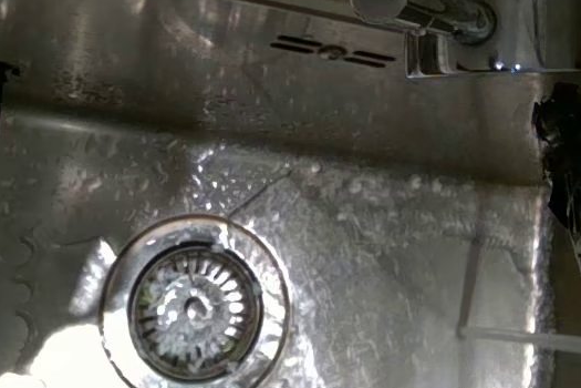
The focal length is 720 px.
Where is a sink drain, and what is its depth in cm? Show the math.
Location: (195, 293)
Edge pixels: (105, 300), (284, 325)
Size in pixels = sqrt((284 - 105)^2 + (325 - 300)^2) = 181 px
True size: about 11.2 cm
Distance = focal length * true size / size in pixels = 720 * 11.2 / 181 = 44.6 cm
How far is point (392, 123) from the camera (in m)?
0.385
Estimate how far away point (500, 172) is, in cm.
45.8
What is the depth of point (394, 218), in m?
0.464
